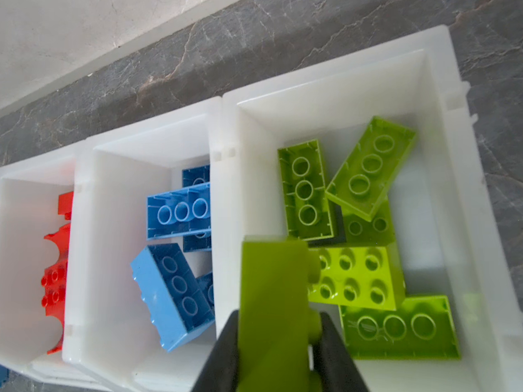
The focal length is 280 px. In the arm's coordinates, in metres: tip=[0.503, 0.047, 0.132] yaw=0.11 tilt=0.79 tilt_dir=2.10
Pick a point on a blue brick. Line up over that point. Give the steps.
Blue brick: at (180, 308)
Where the gripper would land: (278, 323)
Gap right in the picture: about -0.093 m
Gap up in the picture: about -0.015 m (as if seen from straight overhead; perspective puts the point's pixel above the landing spot)
Picture right, in the arm's axes = (cos(yaw), sin(yaw)) = (cos(0.11), sin(0.11)) = (0.994, 0.110)
Picture up, in the arm's axes = (-sin(yaw), cos(yaw)) = (-0.110, 0.994)
Move = gap right * picture right + gap up * picture up = -0.093 * (0.994, 0.110) + (-0.015) * (-0.110, 0.994) = (-0.091, -0.025) m
Goal = tip + move = (0.503, 0.047) + (-0.091, -0.025) = (0.412, 0.022) m
Length of the move = sqrt((-0.091)^2 + (-0.025)^2) = 0.094 m
Lined up before the move (within 0.02 m)? 0.094 >= 0.02, so no
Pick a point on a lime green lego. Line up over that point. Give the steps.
Lime green lego: at (357, 189)
Where the gripper would land: (278, 323)
Gap right in the picture: about 0.019 m
Gap up in the picture: about 0.053 m
Picture right, in the arm's axes = (cos(yaw), sin(yaw)) = (cos(0.11), sin(0.11)) = (0.994, 0.110)
Picture up, in the arm's axes = (-sin(yaw), cos(yaw)) = (-0.110, 0.994)
Move = gap right * picture right + gap up * picture up = 0.019 * (0.994, 0.110) + 0.053 * (-0.110, 0.994) = (0.013, 0.055) m
Goal = tip + move = (0.503, 0.047) + (0.013, 0.055) = (0.516, 0.102) m
Length of the move = sqrt(0.013^2 + 0.055^2) = 0.057 m
Lined up before the move (within 0.02 m)? 0.057 >= 0.02, so no
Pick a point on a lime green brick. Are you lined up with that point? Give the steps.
Lime green brick: at (310, 213)
Where the gripper would land: (278, 323)
Gap right in the picture: about -0.013 m (as if seen from straight overhead; perspective puts the point's pixel right of the landing spot)
Gap up in the picture: about 0.041 m
Picture right, in the arm's axes = (cos(yaw), sin(yaw)) = (cos(0.11), sin(0.11)) = (0.994, 0.110)
Picture up, in the arm's axes = (-sin(yaw), cos(yaw)) = (-0.110, 0.994)
Move = gap right * picture right + gap up * picture up = -0.013 * (0.994, 0.110) + 0.041 * (-0.110, 0.994) = (-0.017, 0.039) m
Goal = tip + move = (0.503, 0.047) + (-0.017, 0.039) = (0.486, 0.086) m
Length of the move = sqrt((-0.017)^2 + 0.039^2) = 0.043 m
Lined up (within 0.02 m)? 0.043 >= 0.02, so no
